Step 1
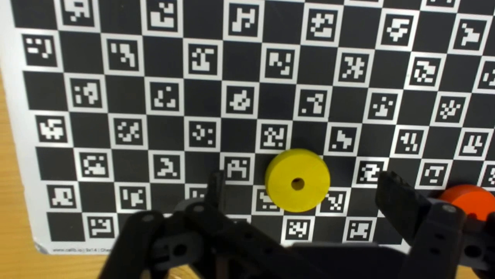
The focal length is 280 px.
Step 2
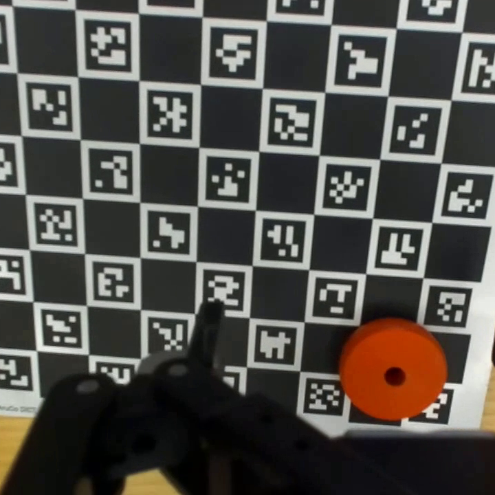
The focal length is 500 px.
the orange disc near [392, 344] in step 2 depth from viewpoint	17 centimeters
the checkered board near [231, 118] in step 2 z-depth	16 centimeters
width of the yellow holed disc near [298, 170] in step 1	4 centimeters
